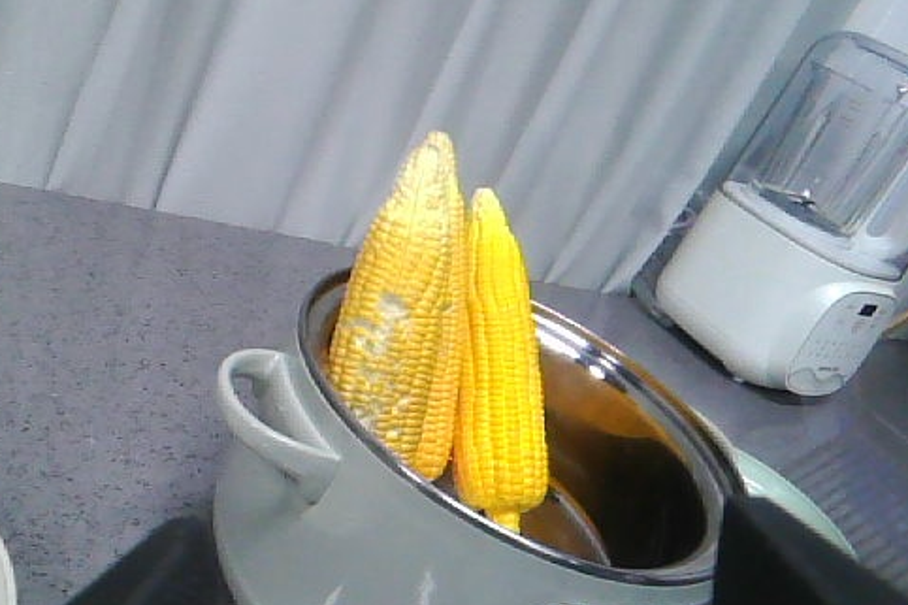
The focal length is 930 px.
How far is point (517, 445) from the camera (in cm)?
47.3
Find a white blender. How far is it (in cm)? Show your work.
Location: (788, 268)
Edge pixels: (741, 158), (907, 269)
Size in pixels = √((907 - 741)² + (269 - 158)²) = 200 px
Actual size ≈ 21.2 cm
Depth = focal length · actual size / size in pixels = 930 · 21.2 / 200 = 98.6 cm
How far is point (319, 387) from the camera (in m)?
0.380
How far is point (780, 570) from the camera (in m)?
0.100
